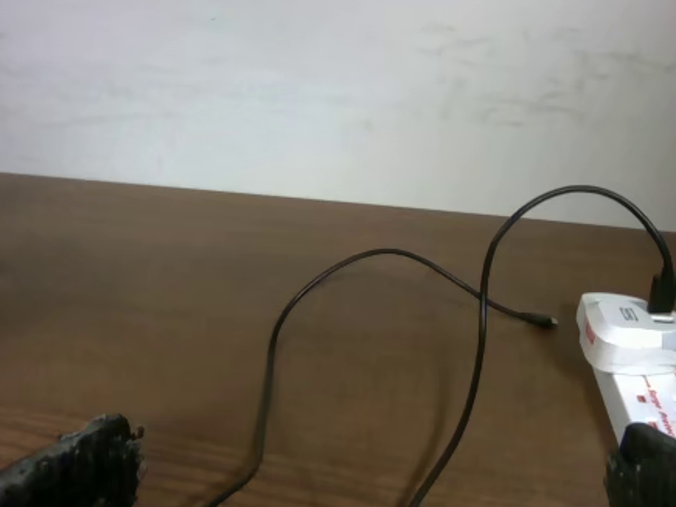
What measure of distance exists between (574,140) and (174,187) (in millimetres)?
496

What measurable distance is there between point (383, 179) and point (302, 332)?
272mm

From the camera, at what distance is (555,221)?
60.0cm

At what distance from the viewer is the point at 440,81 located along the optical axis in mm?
553

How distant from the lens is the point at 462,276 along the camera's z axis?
487 millimetres

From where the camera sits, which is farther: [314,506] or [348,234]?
[348,234]

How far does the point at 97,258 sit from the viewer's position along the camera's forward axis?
1.676ft

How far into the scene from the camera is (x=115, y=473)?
91 millimetres

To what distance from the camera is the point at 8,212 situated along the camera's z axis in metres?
0.60

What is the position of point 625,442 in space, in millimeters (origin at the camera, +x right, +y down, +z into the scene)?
(53, 35, 88)

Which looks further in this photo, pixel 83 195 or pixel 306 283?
pixel 83 195

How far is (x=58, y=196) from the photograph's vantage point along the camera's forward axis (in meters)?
0.65

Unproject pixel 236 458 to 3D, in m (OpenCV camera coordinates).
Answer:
(-0.059, 0.121, 0.301)

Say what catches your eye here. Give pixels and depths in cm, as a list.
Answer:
- white wall (353, 75): 56.8 cm

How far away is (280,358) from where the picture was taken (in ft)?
1.25

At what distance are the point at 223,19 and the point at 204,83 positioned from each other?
7.5cm

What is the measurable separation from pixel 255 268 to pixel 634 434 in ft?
1.42

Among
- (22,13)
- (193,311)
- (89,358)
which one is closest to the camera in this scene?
(89,358)
